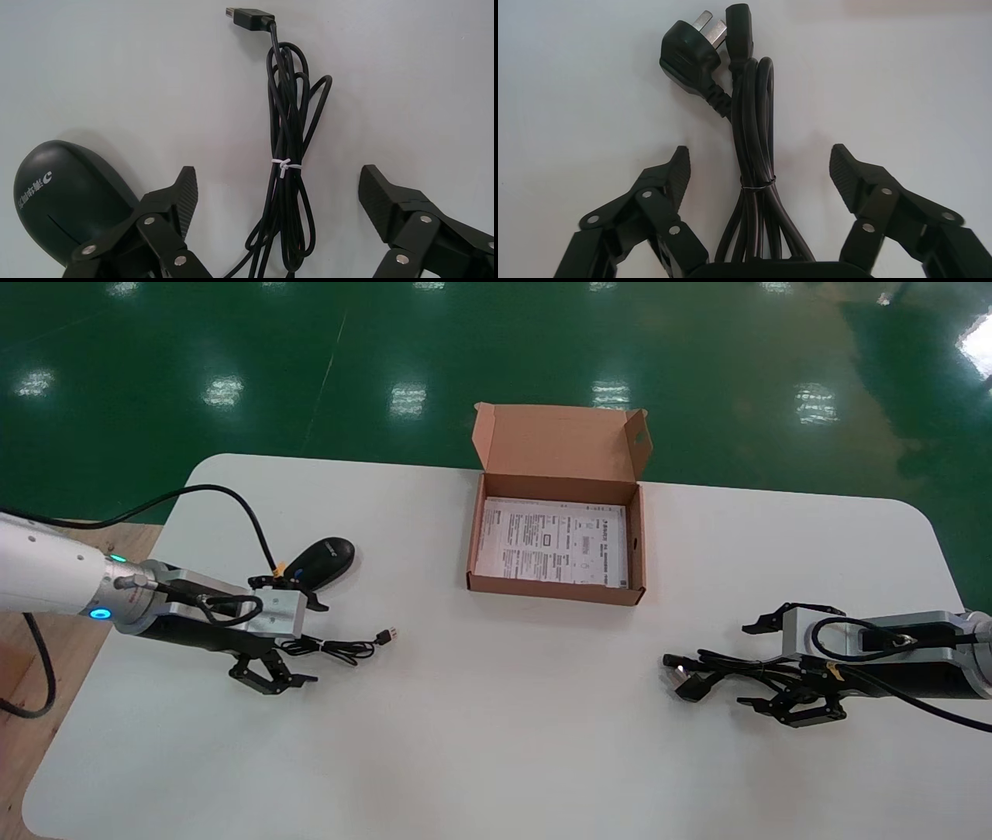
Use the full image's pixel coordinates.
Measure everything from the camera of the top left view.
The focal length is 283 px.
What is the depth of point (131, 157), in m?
0.192
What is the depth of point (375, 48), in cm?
15.6
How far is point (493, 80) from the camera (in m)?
0.145
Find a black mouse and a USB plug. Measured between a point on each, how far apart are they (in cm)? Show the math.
Black mouse: pixel (61, 194), depth ≈ 17.5 cm
USB plug: pixel (249, 18), depth ≈ 15.2 cm
Difference in the image plane ≈ 15.4 cm
Depth difference = 17.5 - 15.2 = 2.3 cm
Distance = sqrt(difference in the image plane^2 + depth difference^2) = sqrt(15.4^2 + 2.3^2) = 15.6 cm
